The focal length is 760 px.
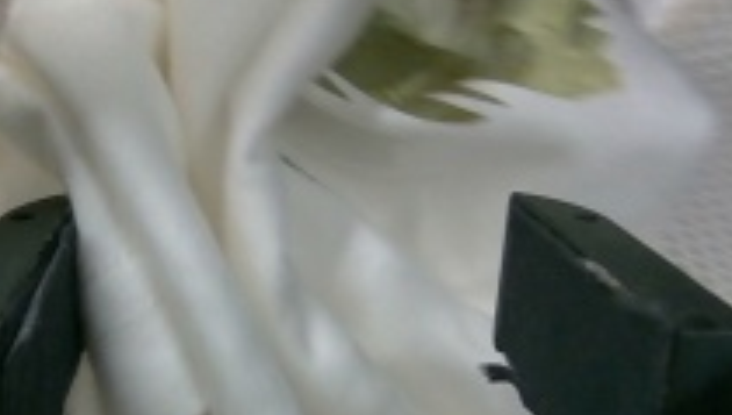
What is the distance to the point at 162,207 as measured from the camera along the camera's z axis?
0.280 ft

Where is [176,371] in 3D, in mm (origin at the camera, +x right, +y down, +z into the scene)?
(-21, 19, 83)

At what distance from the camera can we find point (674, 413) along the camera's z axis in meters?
0.071

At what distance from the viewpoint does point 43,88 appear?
8.4 cm

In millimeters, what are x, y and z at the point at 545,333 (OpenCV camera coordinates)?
(19, 14, 88)

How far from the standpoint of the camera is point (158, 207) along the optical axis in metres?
0.085

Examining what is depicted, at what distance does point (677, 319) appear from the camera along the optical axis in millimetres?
72

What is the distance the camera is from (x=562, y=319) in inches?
3.36

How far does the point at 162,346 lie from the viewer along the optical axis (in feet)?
0.274

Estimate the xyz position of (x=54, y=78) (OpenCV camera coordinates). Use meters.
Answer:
(-0.036, -0.015, 0.083)

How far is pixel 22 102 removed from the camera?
83 millimetres

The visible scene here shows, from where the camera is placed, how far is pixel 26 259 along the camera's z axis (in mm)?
72
